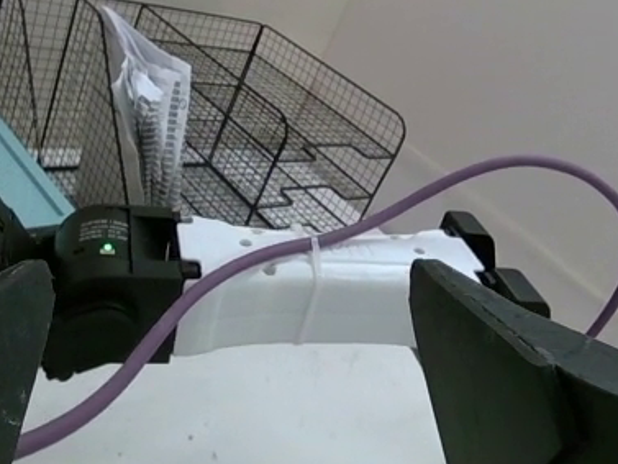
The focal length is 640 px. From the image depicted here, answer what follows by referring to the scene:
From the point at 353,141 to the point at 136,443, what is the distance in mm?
714

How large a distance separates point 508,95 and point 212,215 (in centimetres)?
46.7

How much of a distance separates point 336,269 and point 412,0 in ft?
2.678

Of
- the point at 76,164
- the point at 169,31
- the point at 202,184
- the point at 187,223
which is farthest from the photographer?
the point at 202,184

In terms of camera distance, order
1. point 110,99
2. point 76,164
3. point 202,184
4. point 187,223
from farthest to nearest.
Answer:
point 202,184 → point 76,164 → point 110,99 → point 187,223

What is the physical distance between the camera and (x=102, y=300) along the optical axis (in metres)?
0.295

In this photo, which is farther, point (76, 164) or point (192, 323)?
point (76, 164)

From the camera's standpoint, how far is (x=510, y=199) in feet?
3.184

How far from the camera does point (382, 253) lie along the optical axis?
370mm

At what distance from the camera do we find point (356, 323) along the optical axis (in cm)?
36.1

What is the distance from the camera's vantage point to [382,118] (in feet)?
3.615

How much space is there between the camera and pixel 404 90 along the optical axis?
1.068 meters

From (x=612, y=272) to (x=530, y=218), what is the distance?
12.8 centimetres

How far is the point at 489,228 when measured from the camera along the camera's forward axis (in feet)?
3.266

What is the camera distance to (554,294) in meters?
0.941

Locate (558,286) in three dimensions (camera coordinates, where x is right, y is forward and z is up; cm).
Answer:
(34.8, 93.7, -7.5)

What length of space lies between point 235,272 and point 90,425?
308 mm

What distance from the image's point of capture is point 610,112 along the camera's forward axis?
2.859 feet

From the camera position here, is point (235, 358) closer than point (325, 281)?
No

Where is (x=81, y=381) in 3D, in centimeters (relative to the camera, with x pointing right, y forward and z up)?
(-21.0, 57.8, -13.7)

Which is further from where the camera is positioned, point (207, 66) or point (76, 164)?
point (207, 66)

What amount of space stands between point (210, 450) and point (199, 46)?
60.1 centimetres

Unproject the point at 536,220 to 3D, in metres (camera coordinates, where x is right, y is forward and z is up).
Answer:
(0.324, 0.949, 0.017)
